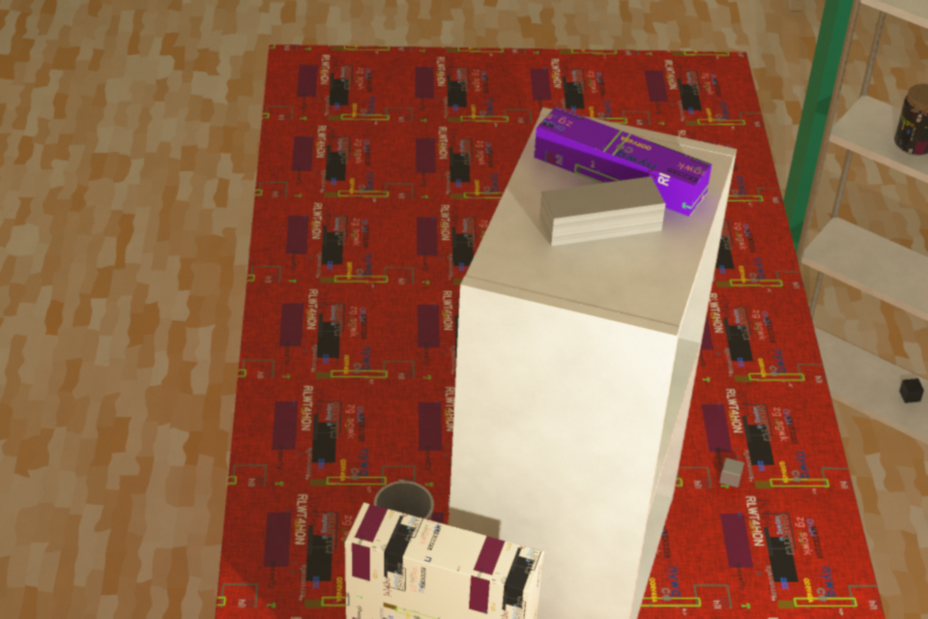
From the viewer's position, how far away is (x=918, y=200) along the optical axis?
4.133m

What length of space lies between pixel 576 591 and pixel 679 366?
0.282 metres

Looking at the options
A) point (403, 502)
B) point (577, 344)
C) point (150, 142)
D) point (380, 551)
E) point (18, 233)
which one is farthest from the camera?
point (150, 142)

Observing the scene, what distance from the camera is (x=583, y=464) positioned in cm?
179.7

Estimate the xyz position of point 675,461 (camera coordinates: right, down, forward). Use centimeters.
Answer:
(26.2, 18.9, 217.3)

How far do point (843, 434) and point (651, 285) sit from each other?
6.555 ft

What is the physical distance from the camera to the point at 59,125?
4.219 m

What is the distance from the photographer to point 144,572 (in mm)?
3259

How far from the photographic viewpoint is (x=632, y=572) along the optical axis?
1886 millimetres

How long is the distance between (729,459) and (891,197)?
2.051 meters

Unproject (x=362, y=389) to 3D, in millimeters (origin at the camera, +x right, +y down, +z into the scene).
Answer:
(-135, 107, 2353)

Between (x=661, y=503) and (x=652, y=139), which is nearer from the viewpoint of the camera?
(x=652, y=139)

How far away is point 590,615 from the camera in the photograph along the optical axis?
195.8 centimetres

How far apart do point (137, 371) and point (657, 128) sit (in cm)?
135.8

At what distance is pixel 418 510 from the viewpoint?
213.9 cm

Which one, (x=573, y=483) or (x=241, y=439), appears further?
(x=241, y=439)

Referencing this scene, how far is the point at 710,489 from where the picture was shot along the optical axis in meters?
2.247
